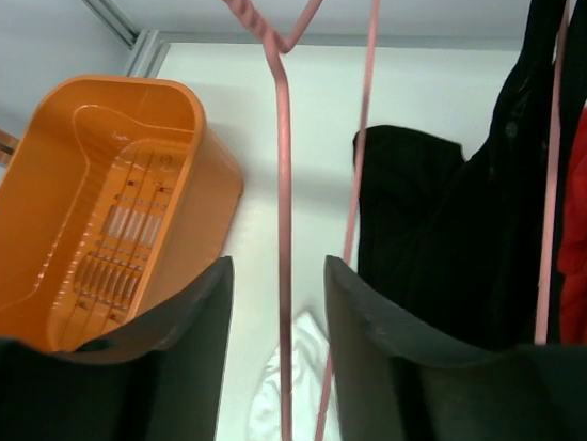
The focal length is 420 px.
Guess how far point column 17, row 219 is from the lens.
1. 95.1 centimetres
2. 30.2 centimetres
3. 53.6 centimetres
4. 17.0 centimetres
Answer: 3.
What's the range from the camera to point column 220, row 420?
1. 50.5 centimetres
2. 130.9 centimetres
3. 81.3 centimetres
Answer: 1.
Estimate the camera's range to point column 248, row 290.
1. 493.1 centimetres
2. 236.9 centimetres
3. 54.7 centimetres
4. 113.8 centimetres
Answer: 3.
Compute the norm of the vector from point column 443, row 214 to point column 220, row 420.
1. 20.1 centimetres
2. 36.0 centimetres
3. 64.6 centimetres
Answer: 2.
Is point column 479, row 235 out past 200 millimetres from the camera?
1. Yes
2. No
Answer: 1.
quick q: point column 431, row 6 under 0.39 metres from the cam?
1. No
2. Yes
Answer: 1.
